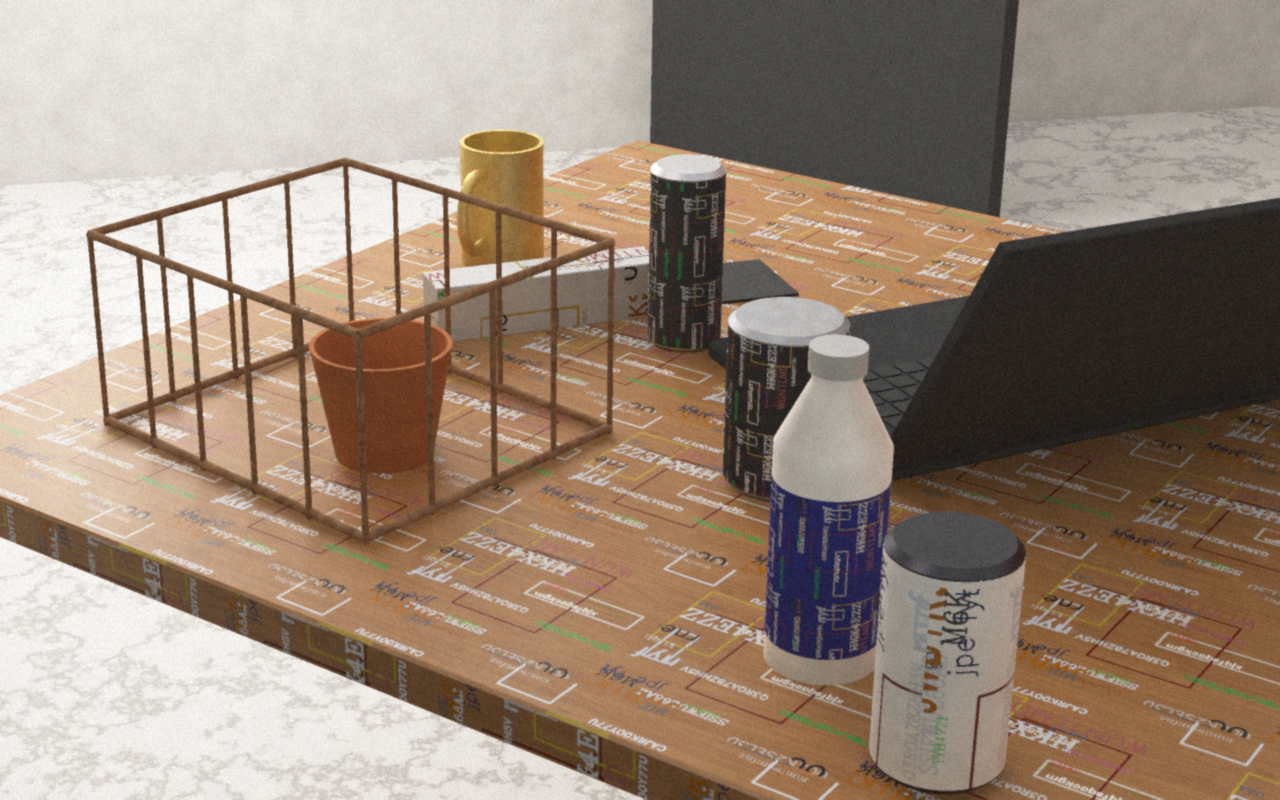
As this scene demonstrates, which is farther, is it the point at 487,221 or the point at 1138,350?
the point at 487,221

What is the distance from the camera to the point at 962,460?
1346 mm

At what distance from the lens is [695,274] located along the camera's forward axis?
1489 mm

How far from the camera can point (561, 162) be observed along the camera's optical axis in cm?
413.1

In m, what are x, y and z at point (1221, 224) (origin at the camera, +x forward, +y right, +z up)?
(1.227, 0.337, 0.102)

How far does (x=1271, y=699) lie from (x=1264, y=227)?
30.2 centimetres

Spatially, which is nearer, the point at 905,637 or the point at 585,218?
the point at 905,637

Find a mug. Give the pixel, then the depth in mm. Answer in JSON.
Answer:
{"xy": [506, 182], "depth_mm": 1629}

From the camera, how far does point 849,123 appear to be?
385.7cm

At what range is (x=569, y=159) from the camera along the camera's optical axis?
4.15m

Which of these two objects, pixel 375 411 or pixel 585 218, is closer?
pixel 375 411

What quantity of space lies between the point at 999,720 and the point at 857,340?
20.2cm

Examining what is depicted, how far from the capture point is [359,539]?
1.24 meters

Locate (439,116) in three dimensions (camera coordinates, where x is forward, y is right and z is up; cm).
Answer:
(410.9, -38.9, 55.0)

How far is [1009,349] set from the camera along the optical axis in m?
1.25

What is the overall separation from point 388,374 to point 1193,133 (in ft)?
11.19

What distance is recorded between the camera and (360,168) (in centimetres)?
147.0

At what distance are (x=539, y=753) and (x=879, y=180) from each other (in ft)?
9.44

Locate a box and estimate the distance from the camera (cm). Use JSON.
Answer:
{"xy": [534, 294], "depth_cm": 153.8}
